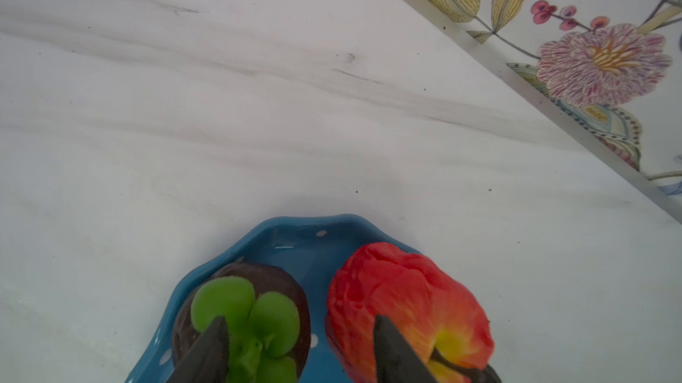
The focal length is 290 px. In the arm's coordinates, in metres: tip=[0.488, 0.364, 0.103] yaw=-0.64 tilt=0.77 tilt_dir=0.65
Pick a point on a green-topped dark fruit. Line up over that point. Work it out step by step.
Green-topped dark fruit: at (267, 315)
Spot straight below the gripper: (292, 328)
Gap right in the image ≈ -0.009 m
Gap up in the image ≈ 0.004 m
Image right, in the arm's axes = (cos(yaw), sin(yaw)) = (cos(-0.64), sin(-0.64)) = (0.802, -0.597)
Image up, in the arm's axes = (-sin(yaw), cos(yaw)) = (0.597, 0.802)
Move = gap right × image right + gap up × image up = -0.009 × (0.802, -0.597) + 0.004 × (0.597, 0.802) = (-0.005, 0.009) m
Target = tip + move = (0.488, 0.364) + (-0.005, 0.009) = (0.483, 0.373) m
Length of the move = √((-0.005)² + 0.009²) = 0.010 m
Lined up before the move (within 0.02 m)? 0.010 < 0.02, so yes
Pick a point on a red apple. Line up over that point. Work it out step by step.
Red apple: at (410, 311)
Spot straight below the gripper: (292, 328)
Gap right in the image ≈ 0.047 m
Gap up in the image ≈ 0.005 m
Image right, in the arm's axes = (cos(yaw), sin(yaw)) = (cos(-0.64), sin(-0.64)) = (0.802, -0.597)
Image up, in the arm's axes = (-sin(yaw), cos(yaw)) = (0.597, 0.802)
Move = gap right × image right + gap up × image up = 0.047 × (0.802, -0.597) + 0.005 × (0.597, 0.802) = (0.041, -0.024) m
Target = tip + move = (0.488, 0.364) + (0.041, -0.024) = (0.529, 0.340) m
Length of the move = √(0.041² + (-0.024)²) = 0.048 m
Lined up before the move (within 0.02 m)? 0.048 ≥ 0.02, so no
